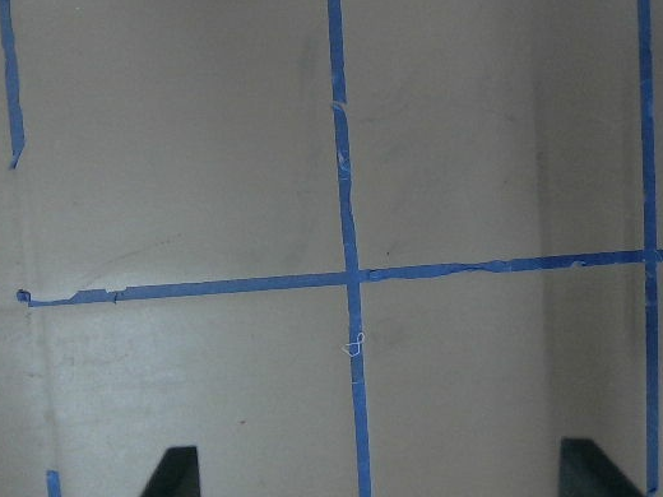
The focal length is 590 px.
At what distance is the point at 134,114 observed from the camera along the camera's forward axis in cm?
44.2

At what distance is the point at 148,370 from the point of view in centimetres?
46.2

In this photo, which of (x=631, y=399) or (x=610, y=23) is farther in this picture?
(x=631, y=399)

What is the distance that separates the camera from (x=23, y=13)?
0.432 m

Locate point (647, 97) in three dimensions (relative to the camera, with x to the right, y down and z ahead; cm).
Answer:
(24.3, -11.6, 45.5)

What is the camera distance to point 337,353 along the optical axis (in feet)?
1.529

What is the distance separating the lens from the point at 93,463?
0.467 metres

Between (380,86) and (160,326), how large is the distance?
0.250 meters

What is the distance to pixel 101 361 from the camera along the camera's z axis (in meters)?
0.460

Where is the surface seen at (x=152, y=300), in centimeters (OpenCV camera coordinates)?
(-13.8, 4.0, 45.6)

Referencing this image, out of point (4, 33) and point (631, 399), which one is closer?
point (4, 33)

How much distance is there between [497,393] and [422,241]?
0.137 metres

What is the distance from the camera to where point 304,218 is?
455 millimetres

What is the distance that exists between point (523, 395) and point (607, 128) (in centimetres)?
22.0

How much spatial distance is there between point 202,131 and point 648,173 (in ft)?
1.134

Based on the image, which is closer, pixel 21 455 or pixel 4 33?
pixel 4 33

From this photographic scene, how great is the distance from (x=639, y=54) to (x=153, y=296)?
416 millimetres

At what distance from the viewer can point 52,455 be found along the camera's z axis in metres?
0.465

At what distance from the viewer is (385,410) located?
47.2 cm

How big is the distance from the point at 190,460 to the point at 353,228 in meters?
0.328

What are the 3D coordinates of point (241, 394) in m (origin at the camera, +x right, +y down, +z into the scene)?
(-0.070, 0.114, 0.466)
